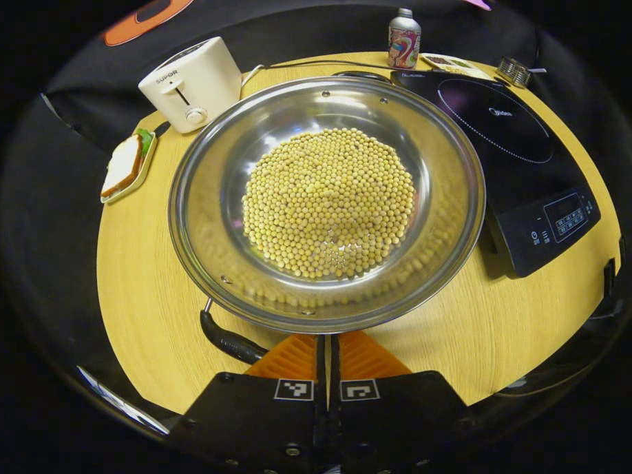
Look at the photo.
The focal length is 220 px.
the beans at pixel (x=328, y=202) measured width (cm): 16
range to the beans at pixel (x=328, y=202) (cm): 20
